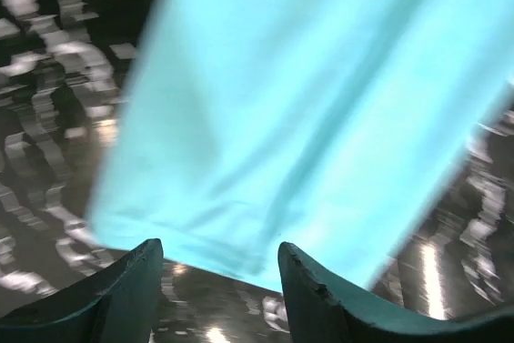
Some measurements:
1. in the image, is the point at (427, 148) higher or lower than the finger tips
Higher.
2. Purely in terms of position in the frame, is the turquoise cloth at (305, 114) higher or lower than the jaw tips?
Higher.
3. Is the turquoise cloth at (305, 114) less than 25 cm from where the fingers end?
Yes.
